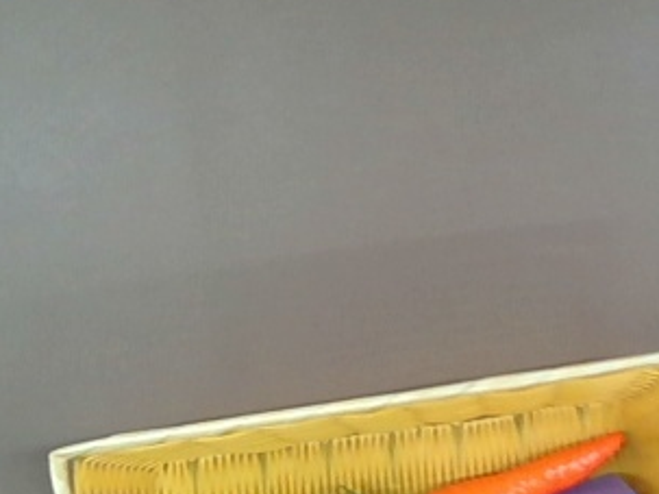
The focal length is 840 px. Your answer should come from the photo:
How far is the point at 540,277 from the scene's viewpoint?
541 mm

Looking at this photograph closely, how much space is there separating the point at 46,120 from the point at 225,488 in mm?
257

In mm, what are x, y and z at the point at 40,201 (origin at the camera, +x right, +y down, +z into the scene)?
(-178, -26, 570)

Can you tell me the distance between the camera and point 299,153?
55.3 centimetres

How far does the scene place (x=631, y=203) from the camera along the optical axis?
533 mm

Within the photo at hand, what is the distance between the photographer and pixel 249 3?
551 mm

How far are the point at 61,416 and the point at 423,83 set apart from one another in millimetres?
318

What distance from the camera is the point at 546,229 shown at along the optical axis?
1.769 ft

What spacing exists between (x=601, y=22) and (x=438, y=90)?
11.1 cm

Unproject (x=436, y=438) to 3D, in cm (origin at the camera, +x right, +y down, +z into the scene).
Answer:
(7.0, 12.7, 54.9)

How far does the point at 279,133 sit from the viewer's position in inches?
21.78

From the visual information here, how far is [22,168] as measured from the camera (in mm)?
570

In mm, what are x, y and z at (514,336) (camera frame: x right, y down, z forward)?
(122, 58, 545)

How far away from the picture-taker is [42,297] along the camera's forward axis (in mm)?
574

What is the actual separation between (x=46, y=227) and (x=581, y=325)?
13.70 inches

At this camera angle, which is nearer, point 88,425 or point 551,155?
point 551,155

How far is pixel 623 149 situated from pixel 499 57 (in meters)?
0.098

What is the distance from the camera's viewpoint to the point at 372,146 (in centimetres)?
54.8

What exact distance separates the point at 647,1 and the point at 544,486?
316 mm
